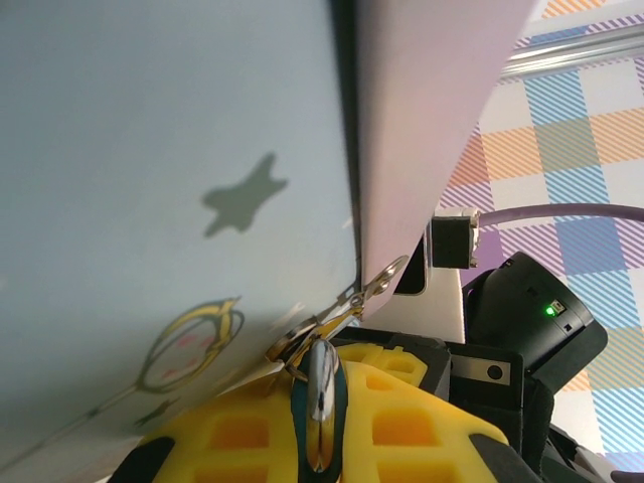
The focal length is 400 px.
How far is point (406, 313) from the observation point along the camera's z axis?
18.3cm

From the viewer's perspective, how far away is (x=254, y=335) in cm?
7.3

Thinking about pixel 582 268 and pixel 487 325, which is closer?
pixel 487 325

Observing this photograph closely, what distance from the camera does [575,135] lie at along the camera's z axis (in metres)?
0.67

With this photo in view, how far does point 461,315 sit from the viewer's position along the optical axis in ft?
0.59

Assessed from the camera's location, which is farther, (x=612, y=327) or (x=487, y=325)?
(x=612, y=327)

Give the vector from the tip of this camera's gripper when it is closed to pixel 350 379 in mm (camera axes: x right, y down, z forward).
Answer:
(6, -7, -11)

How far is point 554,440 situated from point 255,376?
26.9cm

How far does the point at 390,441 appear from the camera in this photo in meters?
0.07

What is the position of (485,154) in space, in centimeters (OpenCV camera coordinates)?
(30.0, -15.7, 69.7)

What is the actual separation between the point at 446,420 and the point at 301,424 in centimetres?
2.4

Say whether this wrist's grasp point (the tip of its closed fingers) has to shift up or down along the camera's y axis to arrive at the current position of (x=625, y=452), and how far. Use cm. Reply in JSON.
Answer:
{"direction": "down", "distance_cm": 27.1}

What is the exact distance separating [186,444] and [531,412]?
23.1 cm

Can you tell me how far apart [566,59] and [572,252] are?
13.20 inches

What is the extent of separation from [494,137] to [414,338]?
0.65m

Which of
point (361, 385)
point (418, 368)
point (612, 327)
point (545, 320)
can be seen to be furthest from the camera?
point (612, 327)

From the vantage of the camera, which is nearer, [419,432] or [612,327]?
[419,432]

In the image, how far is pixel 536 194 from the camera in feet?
2.19

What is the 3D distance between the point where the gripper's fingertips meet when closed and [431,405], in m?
0.03

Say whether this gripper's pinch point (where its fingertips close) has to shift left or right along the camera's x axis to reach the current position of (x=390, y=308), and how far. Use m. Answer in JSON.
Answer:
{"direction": "right", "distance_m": 0.034}

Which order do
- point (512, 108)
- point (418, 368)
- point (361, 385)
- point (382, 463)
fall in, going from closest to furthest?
point (382, 463) → point (361, 385) → point (418, 368) → point (512, 108)

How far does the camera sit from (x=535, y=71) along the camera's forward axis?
0.69m

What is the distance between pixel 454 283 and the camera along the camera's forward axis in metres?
0.18

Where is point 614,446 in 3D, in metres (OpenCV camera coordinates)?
(0.439, 0.300, 0.577)

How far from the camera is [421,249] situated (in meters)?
0.17

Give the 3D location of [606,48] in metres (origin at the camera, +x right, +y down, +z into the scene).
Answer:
(0.493, -0.330, 0.665)

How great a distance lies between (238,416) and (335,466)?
19 millimetres
